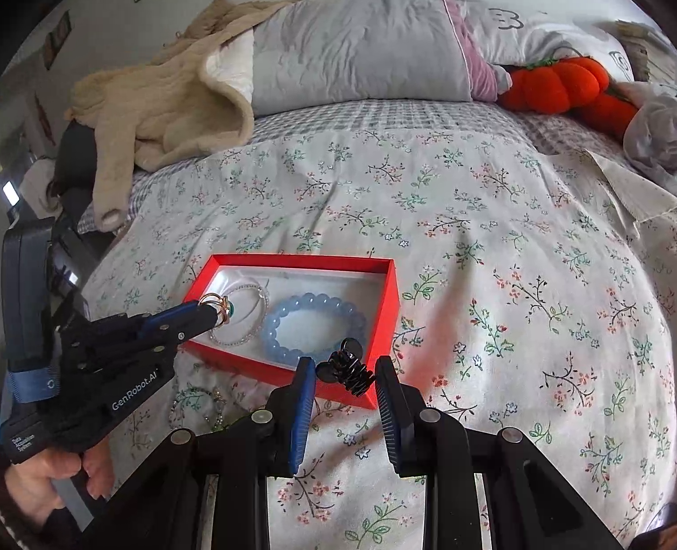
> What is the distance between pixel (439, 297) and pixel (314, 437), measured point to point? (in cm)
approx 15.2 cm
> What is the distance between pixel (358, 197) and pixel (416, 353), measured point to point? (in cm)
approx 23.1 cm
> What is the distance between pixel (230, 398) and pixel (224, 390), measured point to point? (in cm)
approx 1.1 cm
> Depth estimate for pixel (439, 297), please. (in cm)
I'd estimate 22.6 cm.
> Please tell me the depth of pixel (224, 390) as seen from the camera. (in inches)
Pixel (224, 390) sits about 8.3 in away.
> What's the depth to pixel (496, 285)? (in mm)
Maybe 216 mm.
